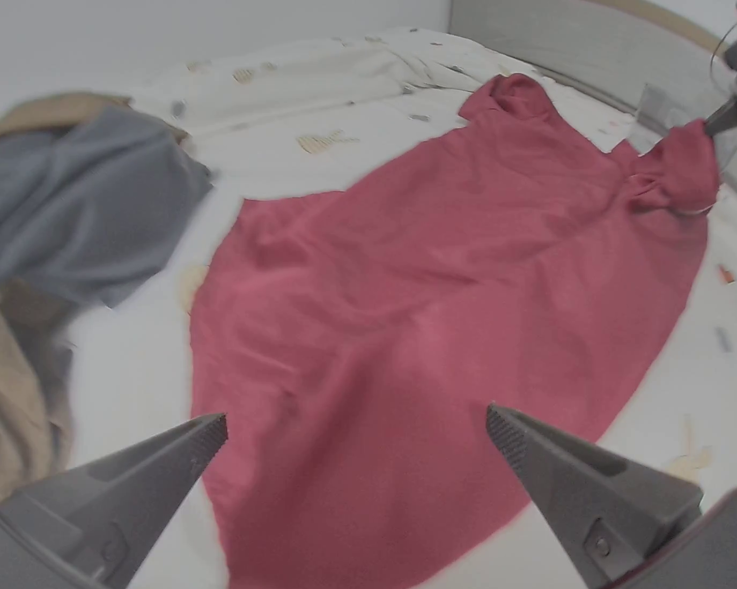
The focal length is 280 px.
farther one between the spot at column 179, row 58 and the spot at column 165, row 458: The spot at column 179, row 58.
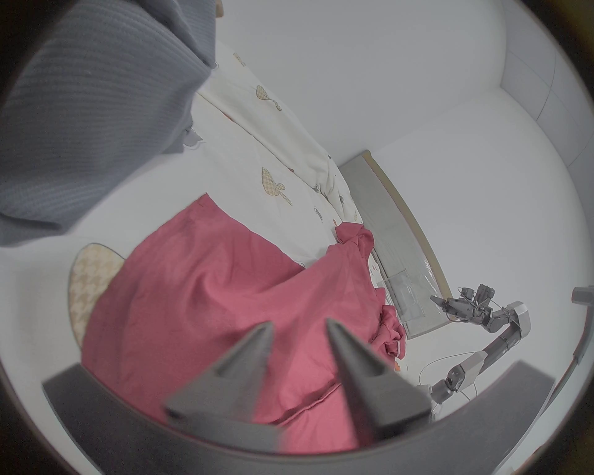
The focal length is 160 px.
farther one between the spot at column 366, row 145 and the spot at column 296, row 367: The spot at column 366, row 145.
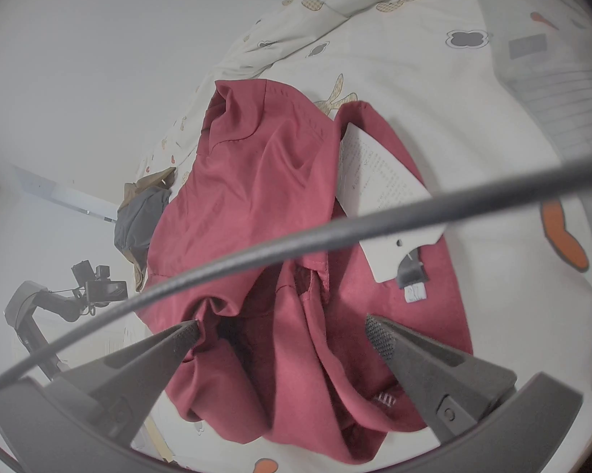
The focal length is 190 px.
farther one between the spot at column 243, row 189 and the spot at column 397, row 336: The spot at column 243, row 189.
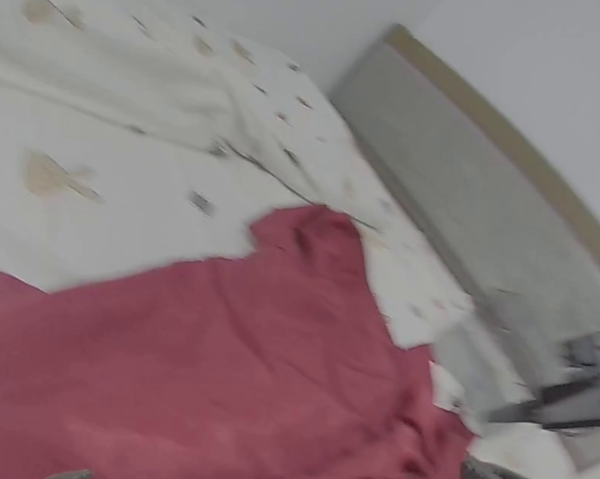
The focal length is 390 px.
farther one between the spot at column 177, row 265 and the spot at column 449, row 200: The spot at column 449, row 200.
